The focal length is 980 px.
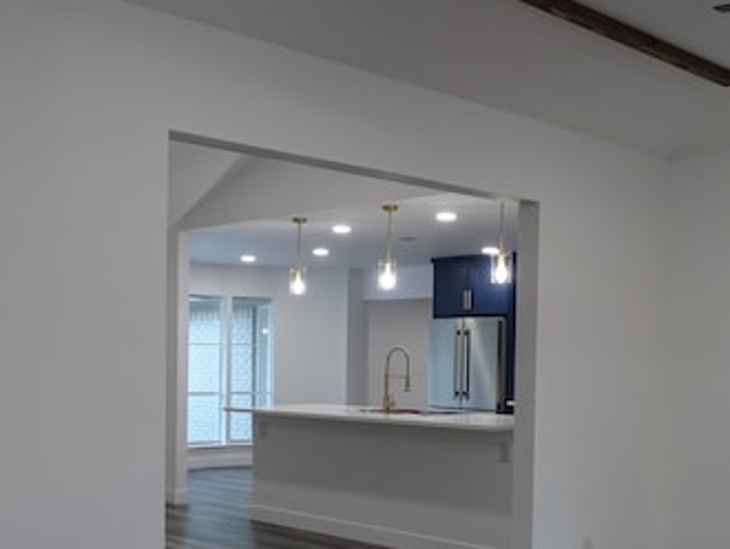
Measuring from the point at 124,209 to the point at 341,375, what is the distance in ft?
31.3

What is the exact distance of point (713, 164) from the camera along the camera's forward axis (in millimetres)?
5571

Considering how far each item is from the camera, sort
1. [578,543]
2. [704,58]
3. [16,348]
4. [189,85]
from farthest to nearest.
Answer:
[578,543] > [704,58] > [189,85] > [16,348]

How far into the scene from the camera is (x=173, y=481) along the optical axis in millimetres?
8746

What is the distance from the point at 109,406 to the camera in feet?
10.2

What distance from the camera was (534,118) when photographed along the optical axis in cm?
484

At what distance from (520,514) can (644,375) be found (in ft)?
4.07

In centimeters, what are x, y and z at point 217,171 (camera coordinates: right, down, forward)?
(-118, -81, 786)

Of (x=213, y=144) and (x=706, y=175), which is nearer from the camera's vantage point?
(x=213, y=144)

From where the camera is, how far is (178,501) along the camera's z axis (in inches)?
338

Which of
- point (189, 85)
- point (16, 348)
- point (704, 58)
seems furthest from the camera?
point (704, 58)

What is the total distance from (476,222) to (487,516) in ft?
9.34

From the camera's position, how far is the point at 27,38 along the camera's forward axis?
298 centimetres

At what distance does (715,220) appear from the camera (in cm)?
554

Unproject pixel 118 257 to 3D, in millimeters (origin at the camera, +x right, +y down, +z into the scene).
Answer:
(-805, -53, 3153)

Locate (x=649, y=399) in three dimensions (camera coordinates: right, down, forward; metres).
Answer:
(1.59, 0.71, 5.54)

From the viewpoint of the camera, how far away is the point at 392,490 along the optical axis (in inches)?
275

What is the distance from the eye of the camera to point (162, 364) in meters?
3.16

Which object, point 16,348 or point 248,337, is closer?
point 16,348

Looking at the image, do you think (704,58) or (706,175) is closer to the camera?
(704,58)

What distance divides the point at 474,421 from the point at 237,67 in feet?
12.4

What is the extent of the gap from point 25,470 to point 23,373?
0.30 m

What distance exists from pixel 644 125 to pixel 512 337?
5613 millimetres
